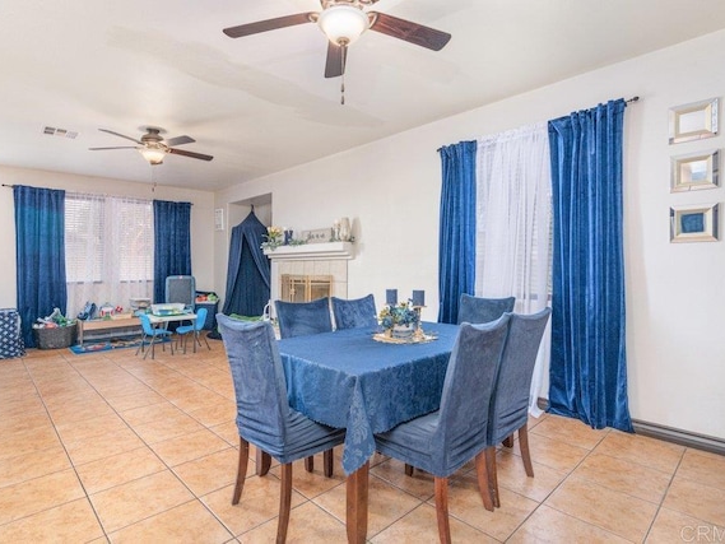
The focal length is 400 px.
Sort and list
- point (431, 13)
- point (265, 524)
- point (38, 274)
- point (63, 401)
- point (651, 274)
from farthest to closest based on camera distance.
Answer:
point (38, 274) > point (63, 401) > point (651, 274) > point (431, 13) > point (265, 524)

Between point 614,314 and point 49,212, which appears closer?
point 614,314

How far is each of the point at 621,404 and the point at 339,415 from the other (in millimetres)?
2343

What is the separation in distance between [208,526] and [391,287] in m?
3.05

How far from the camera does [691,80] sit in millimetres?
2785

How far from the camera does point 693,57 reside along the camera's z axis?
277cm

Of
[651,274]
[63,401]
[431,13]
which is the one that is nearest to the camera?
[431,13]

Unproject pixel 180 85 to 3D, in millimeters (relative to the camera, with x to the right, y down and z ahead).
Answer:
(-1494, -1521, 3226)

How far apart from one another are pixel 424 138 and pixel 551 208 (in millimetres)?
1560

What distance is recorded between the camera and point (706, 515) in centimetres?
206

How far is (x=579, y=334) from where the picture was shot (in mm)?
3146

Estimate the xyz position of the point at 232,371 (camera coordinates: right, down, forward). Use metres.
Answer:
(-0.65, 0.50, 1.97)

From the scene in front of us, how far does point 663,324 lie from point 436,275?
6.16ft

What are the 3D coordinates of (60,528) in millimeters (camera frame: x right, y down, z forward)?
(-1458, 1235, 1884)

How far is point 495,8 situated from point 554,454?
2.80 metres

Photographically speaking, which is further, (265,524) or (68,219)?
(68,219)

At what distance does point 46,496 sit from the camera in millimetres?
2149

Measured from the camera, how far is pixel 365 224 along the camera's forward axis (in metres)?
4.88

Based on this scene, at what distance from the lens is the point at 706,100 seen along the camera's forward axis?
8.94 feet

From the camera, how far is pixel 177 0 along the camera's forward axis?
219 centimetres

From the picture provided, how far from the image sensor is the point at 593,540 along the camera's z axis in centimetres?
186

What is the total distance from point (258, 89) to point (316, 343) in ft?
7.40
